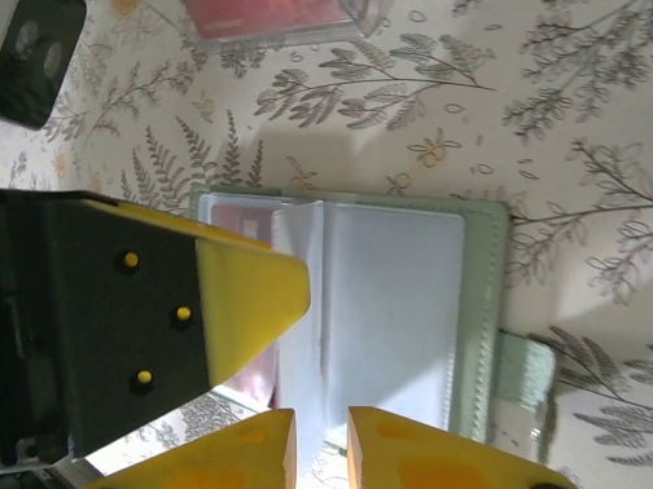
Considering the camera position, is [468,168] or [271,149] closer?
[468,168]

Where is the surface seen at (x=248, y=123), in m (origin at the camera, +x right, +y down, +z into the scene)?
(-0.037, -0.057, 0.235)

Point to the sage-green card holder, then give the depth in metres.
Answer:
(483, 305), 0.163 metres

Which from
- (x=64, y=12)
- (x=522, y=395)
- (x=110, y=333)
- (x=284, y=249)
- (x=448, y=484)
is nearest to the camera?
(x=448, y=484)

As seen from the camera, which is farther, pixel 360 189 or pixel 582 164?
pixel 360 189

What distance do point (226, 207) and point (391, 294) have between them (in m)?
0.09

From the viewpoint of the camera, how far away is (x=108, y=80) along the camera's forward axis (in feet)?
1.04

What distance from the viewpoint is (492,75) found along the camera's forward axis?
0.16 metres

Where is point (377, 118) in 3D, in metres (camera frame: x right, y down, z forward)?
(0.019, -0.047, 0.190)

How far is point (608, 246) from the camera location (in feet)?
0.47

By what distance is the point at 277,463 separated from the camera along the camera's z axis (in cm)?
7.0

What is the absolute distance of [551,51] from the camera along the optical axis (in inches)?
5.93

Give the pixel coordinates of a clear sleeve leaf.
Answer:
[305,364]

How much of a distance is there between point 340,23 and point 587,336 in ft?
0.46

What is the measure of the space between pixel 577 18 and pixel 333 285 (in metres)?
0.12

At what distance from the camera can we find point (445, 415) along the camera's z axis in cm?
17.0

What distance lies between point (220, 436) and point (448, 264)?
0.358ft

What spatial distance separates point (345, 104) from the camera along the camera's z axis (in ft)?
0.65

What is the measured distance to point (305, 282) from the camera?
0.14 metres
